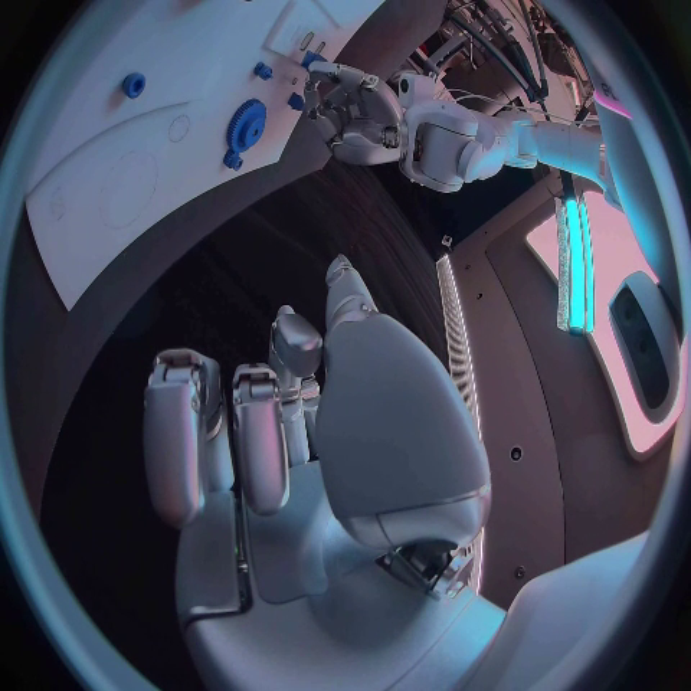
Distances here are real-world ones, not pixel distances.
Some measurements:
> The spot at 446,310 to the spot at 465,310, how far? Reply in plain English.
Around 0.26 m.
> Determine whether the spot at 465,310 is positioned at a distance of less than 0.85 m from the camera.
no
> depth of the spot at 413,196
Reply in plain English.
2.34 m, roughly.
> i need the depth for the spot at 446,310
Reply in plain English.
Its depth is about 2.16 m.
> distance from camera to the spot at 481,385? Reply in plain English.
1.42 m from the camera.
